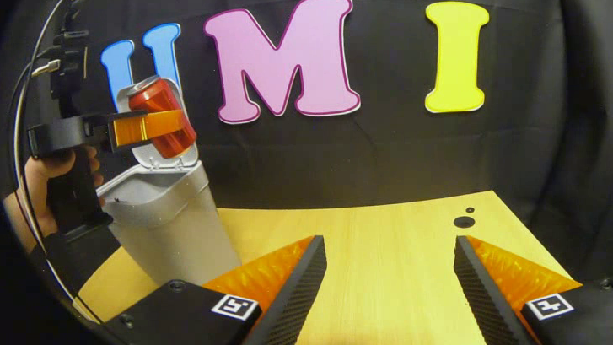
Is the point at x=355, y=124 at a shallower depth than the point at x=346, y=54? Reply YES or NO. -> NO
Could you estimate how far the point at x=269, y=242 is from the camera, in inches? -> about 26.4 inches
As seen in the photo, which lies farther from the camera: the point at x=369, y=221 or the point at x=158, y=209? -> the point at x=369, y=221
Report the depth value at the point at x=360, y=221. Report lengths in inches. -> about 27.5 inches
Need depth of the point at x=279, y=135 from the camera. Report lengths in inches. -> about 26.4 inches
